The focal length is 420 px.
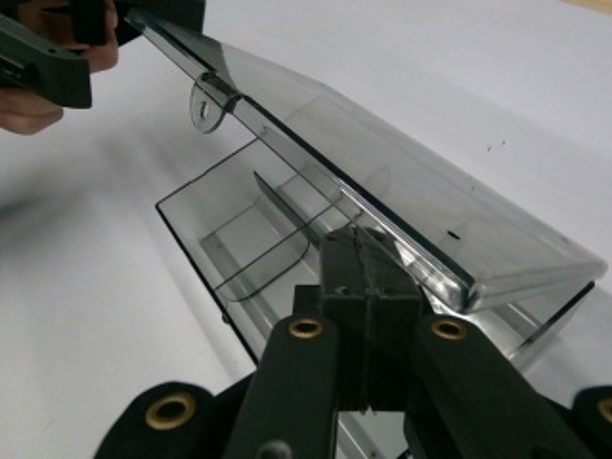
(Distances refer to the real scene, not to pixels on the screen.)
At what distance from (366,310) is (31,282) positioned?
0.976ft

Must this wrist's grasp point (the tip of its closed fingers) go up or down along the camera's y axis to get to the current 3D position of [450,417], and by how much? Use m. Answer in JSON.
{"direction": "down", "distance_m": 0.019}

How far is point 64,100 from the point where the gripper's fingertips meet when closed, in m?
0.134

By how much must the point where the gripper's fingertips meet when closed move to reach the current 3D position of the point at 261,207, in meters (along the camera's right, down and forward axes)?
(-0.040, -0.021, 0.168)

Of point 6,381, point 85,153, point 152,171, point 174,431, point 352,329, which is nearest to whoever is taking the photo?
point 174,431

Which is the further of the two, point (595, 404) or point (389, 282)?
point (389, 282)

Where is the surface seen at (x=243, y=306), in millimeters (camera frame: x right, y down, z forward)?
(-36, 45, 240)

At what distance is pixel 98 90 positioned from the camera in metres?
0.431

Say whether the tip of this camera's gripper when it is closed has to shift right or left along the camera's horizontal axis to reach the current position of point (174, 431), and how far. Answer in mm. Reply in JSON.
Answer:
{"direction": "left", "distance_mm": 27}

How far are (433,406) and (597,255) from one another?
195 mm

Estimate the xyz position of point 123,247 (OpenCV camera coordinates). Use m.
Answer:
(-0.127, 0.013, 0.291)

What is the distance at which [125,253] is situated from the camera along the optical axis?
0.287 meters

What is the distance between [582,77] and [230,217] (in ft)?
0.860

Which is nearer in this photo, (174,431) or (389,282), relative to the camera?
(174,431)

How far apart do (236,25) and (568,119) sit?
33.8 cm

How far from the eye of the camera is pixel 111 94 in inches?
16.59

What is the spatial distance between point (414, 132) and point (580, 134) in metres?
0.102

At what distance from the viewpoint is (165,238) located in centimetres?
28.6

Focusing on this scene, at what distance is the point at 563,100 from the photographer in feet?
0.907

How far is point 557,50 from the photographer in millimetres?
307

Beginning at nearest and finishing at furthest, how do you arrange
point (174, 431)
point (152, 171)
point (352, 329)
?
1. point (174, 431)
2. point (352, 329)
3. point (152, 171)

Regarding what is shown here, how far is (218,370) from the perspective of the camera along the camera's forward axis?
0.724 ft

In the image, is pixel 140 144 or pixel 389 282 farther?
pixel 140 144

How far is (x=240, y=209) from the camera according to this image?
0.915 feet

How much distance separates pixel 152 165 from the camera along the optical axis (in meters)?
0.338

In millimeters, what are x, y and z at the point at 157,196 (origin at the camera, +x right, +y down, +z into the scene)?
(-111, -25, 313)

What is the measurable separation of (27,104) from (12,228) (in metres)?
0.133
